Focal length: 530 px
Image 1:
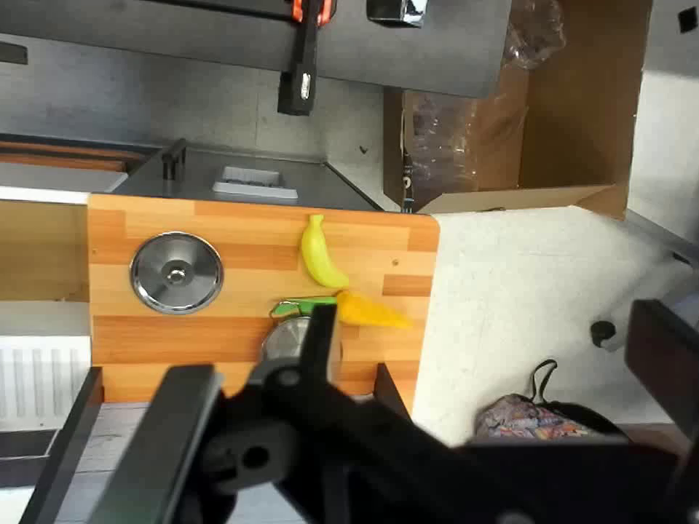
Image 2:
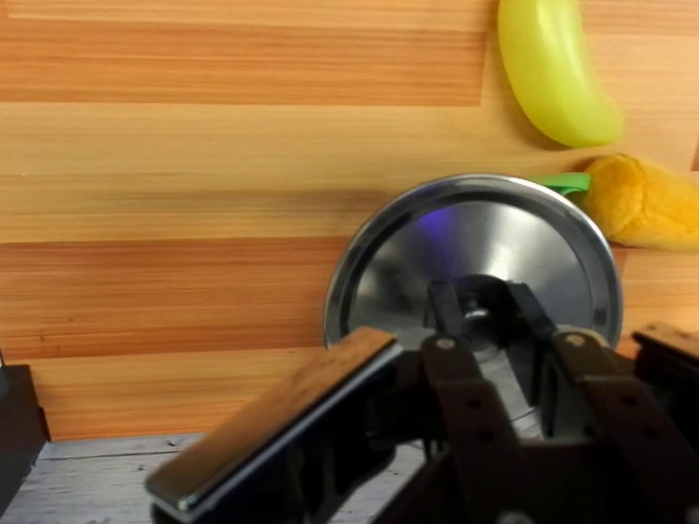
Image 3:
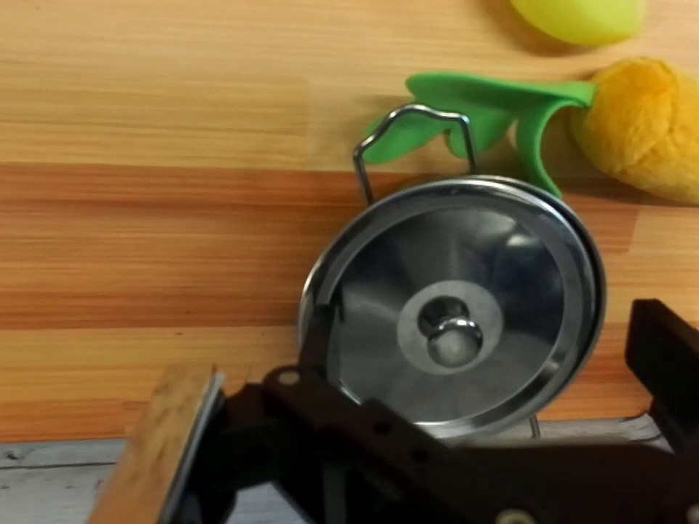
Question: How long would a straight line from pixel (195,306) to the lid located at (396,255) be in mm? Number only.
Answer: 83

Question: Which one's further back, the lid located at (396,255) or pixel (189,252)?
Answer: pixel (189,252)

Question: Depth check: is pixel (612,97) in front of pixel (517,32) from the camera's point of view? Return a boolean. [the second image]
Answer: false

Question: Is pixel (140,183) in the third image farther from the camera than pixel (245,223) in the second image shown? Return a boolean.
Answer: false

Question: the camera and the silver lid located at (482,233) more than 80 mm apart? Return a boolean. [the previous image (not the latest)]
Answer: true

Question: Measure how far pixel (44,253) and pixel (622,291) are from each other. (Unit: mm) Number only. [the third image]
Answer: 219

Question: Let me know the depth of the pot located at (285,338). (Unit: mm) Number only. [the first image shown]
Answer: 631

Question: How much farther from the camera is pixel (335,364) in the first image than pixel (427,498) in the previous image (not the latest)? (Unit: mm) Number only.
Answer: 56

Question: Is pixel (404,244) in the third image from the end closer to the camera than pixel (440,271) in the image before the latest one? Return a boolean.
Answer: false

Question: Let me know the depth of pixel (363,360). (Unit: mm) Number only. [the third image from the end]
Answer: 684

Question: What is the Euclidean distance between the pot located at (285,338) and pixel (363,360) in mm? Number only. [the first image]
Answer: 112

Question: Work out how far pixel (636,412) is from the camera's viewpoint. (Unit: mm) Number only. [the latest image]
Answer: 234

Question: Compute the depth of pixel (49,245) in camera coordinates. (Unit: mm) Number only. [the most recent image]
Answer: 194

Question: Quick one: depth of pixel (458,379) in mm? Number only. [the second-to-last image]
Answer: 106

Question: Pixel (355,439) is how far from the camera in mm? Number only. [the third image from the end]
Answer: 88

